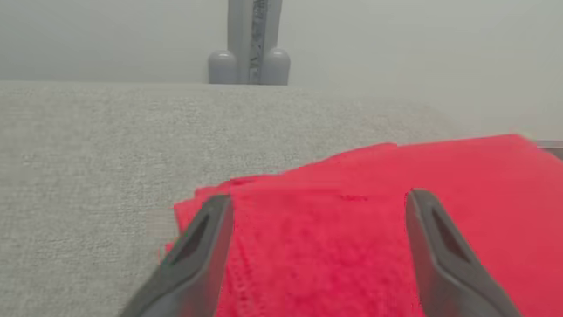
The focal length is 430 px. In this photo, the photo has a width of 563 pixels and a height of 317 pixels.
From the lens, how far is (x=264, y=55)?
1.915 feet

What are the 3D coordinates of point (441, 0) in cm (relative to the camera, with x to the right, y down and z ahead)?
(21.1, -20.9, 55.9)

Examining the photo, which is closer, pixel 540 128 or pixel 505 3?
pixel 505 3

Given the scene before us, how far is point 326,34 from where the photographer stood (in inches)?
22.77

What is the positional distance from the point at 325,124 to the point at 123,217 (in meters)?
0.145

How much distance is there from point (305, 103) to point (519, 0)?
42.7 centimetres

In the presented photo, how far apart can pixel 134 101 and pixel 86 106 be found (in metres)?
0.029

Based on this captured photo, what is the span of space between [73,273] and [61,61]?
44.8cm

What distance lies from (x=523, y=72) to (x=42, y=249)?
26.48 inches

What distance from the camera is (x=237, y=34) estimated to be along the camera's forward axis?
56.1 centimetres

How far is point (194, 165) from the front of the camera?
0.820ft

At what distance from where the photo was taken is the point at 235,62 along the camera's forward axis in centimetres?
58.3

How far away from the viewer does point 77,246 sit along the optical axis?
200mm

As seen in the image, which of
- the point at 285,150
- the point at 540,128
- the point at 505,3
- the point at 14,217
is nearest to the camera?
the point at 14,217

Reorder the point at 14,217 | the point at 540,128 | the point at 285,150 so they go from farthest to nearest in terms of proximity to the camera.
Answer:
the point at 540,128 > the point at 285,150 > the point at 14,217

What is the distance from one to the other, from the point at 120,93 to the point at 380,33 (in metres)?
0.394

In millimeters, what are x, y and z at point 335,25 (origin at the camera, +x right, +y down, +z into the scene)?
(72, -176, 571)

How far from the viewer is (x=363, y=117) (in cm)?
31.3

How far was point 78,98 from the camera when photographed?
29.3 cm

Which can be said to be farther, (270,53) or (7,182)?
(270,53)

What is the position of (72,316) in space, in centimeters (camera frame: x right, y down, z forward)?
(-8.3, 6.3, 17.6)

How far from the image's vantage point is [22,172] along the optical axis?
0.762ft

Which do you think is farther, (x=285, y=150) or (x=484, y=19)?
(x=484, y=19)
